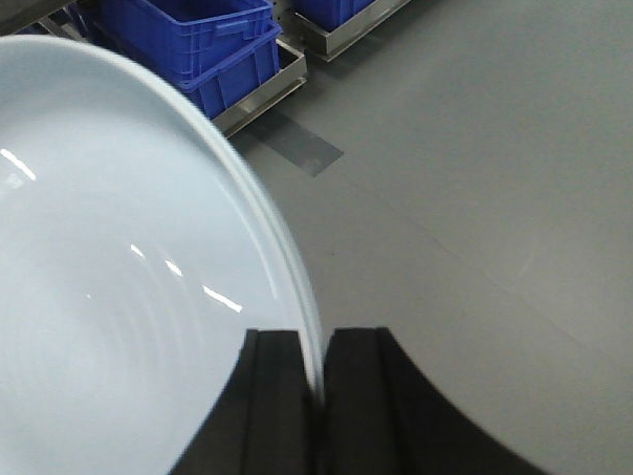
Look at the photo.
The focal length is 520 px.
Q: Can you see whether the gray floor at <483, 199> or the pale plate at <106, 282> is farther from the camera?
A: I think the gray floor.
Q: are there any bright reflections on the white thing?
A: yes, a few small streaks of light are reflecting off its shiny surface.
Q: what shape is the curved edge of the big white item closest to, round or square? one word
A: round
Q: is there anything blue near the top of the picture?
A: yes, there are blue plastic crates up there.
